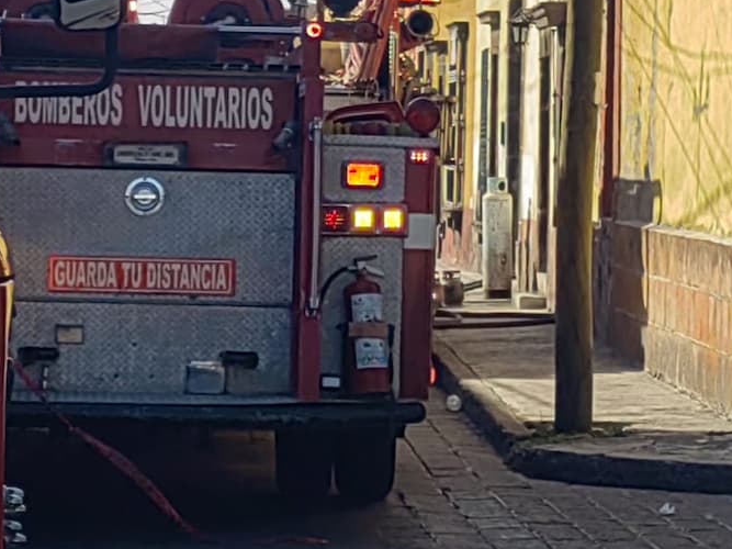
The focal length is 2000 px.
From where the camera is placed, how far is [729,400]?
12307mm

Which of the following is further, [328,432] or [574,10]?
[574,10]

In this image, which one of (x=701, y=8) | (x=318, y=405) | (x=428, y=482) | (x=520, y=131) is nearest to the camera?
(x=318, y=405)

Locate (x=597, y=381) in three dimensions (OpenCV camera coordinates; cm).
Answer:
(166, 77, 1435)

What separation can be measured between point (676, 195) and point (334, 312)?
231 inches

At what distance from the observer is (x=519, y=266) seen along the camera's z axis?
23.0m

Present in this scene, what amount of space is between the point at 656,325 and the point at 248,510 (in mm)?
5538

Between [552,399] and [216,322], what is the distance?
15.3 feet

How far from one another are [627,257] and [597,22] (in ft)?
15.0

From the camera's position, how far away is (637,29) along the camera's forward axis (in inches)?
632

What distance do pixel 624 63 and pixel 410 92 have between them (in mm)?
5219

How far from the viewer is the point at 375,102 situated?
9.86 meters

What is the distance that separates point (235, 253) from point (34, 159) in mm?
973

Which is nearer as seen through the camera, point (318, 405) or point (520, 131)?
point (318, 405)

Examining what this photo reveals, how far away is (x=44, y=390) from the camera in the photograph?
8888mm

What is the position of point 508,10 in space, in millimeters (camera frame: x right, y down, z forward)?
(1838, -3400, 25748)

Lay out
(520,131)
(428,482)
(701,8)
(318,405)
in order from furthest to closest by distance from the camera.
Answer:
(520,131) → (701,8) → (428,482) → (318,405)

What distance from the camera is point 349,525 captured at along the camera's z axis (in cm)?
932

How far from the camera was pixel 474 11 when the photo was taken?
1181 inches

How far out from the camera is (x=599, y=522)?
375 inches

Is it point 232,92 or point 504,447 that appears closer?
point 232,92

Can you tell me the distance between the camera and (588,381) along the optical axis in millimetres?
11448

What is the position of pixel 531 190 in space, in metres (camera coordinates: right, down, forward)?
(1.87, -0.95, 22.52)
